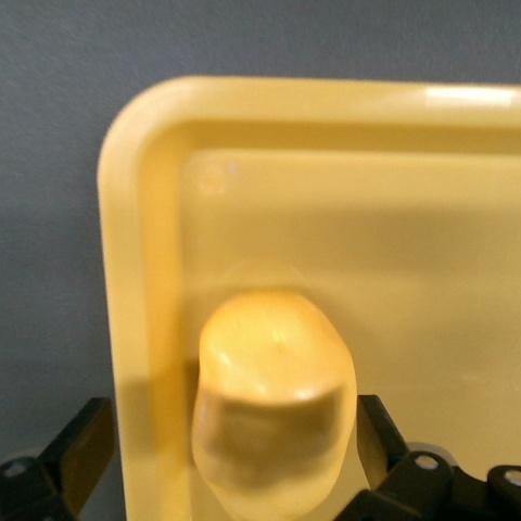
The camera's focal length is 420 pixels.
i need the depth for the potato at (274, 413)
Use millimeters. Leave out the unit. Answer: 162
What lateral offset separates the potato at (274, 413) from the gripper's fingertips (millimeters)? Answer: right: 15
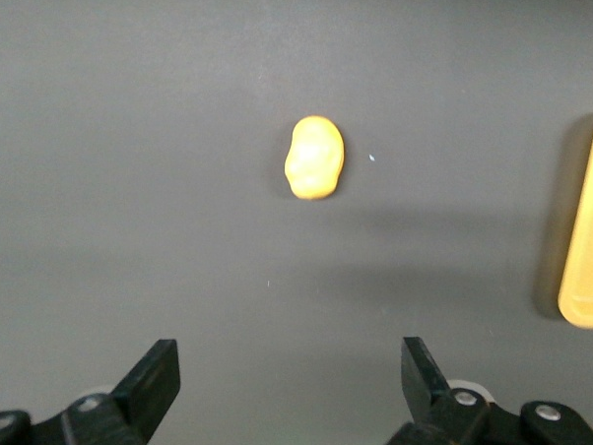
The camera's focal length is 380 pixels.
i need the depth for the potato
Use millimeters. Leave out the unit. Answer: 425
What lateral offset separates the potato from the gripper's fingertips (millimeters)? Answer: right: 9
